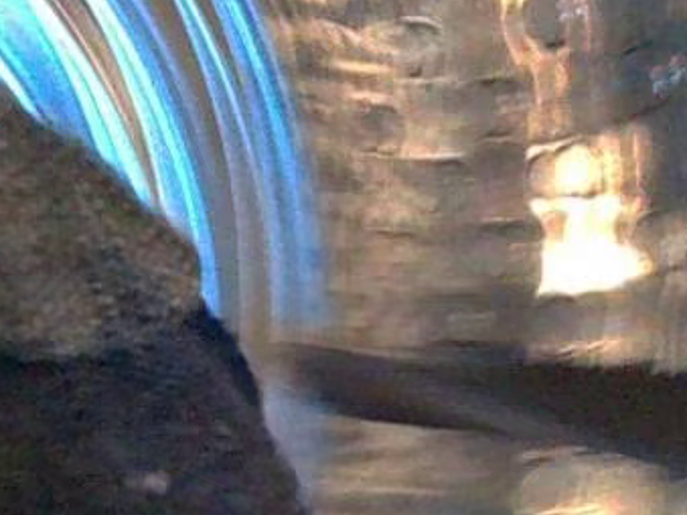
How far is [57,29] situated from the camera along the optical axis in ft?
1.29

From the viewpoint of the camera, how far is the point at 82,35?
39.4 centimetres

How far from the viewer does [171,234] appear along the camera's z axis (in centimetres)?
7.4

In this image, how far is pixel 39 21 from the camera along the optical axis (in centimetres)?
39.0
